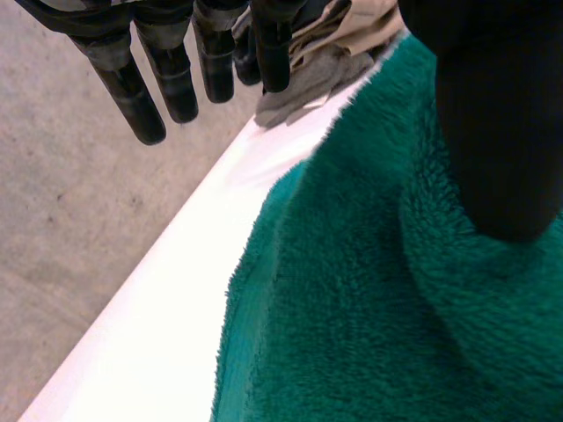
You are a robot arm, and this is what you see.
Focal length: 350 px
Say the depth of the point at (286, 145).

487 millimetres

Say the depth of the point at (252, 183).

473 millimetres

Say the depth of the point at (170, 217).

675 millimetres

Say the depth of the point at (171, 276).

435 millimetres

Say the depth of the point at (194, 405).

226 millimetres

Say the depth of the point at (74, 292).

543 millimetres

Find the depth of the point at (122, 318).

458 millimetres

